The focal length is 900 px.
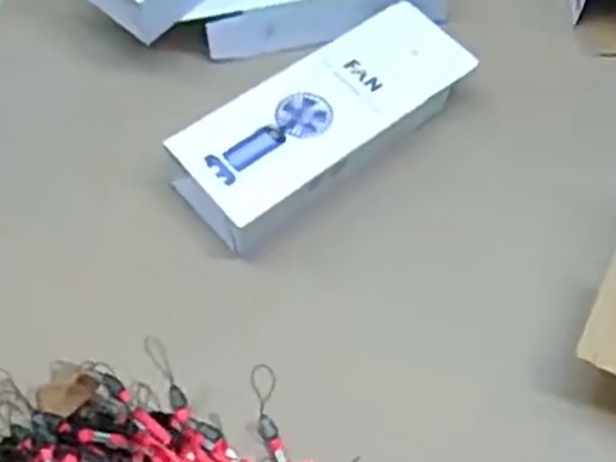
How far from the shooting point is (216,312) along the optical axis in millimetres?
706

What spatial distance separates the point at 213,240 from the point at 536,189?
26.2cm

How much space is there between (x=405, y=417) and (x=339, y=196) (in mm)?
184

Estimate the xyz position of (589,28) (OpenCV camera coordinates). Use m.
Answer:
(0.257, -0.184, 0.843)

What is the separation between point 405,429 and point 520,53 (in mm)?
346

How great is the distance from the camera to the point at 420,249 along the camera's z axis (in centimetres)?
73.3

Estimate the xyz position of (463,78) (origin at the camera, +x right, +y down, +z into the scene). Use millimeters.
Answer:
(127, -124, 752)

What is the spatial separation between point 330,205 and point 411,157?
78 millimetres

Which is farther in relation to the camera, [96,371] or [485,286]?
[485,286]

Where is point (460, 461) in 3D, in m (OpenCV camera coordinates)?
(0.119, 0.181, 0.698)

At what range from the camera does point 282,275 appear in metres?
0.719

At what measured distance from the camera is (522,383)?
27.79 inches

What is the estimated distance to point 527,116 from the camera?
2.460ft

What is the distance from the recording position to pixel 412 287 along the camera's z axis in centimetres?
72.9

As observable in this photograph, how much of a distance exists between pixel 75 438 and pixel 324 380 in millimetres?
200

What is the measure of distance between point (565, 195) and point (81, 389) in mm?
403

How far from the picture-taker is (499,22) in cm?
83.0

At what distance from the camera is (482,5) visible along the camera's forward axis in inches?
32.89

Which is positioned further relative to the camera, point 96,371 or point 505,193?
point 505,193

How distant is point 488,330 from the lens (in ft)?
2.360
